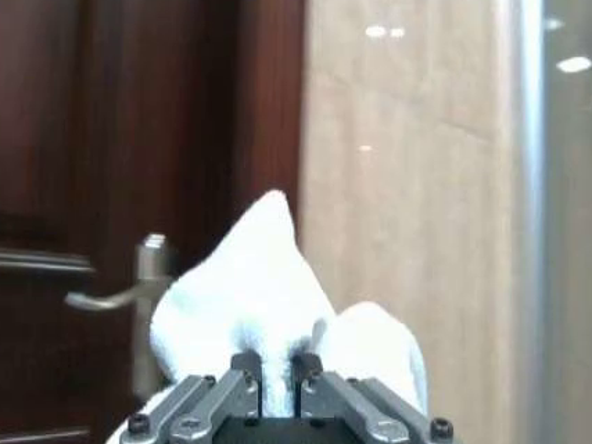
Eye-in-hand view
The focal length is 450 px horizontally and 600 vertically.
So how far away from us is the spot at x=88, y=432 in this picture in centimetres? Number only.

49

When you look at this picture and think about how far things are from the camera, which would you say is nearer, the spot at x=563, y=303 or the spot at x=332, y=398?

spot at x=332, y=398

Is the spot at x=38, y=132 nearer the camera than the spot at x=294, y=350 is?

No

Camera distance of the spot at x=287, y=92 in centimetres? Number only.

52

Is distance camera to the spot at x=327, y=124 smaller than 100 centimetres?

Yes

What's the as-the-crow-flies distance from the spot at x=332, y=398 to the spot at x=38, y=132 in centimetres? Number only.

45

